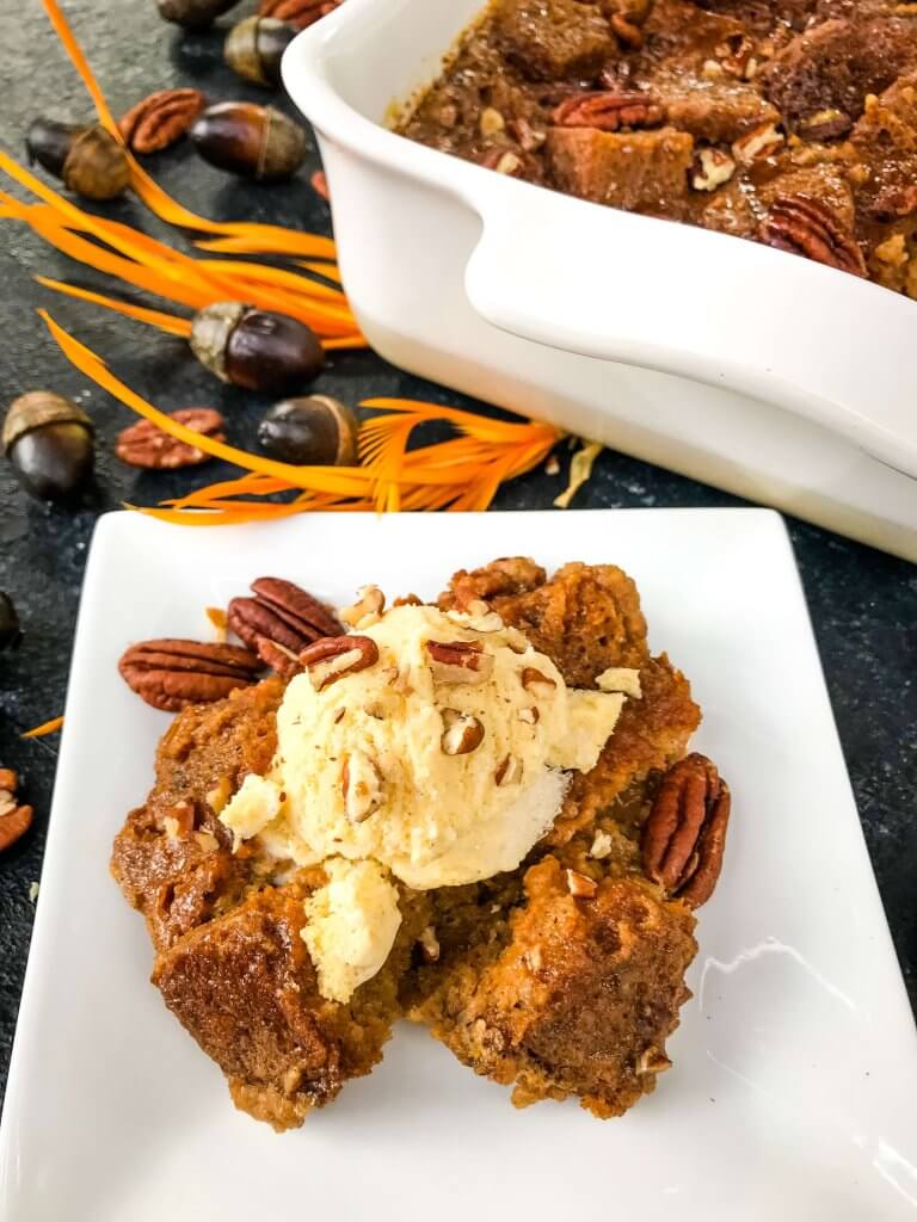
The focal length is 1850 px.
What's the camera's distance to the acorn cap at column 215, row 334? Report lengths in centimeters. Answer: About 47.6 cm from the camera.
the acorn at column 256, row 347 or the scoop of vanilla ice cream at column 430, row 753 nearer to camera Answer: The scoop of vanilla ice cream is closer.
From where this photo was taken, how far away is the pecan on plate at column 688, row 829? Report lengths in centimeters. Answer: Approximately 37.0 cm.
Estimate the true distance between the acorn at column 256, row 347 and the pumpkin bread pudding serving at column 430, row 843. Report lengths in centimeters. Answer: Somewhere around 17.2 cm.
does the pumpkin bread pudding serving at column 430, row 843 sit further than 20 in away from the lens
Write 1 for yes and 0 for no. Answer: 0
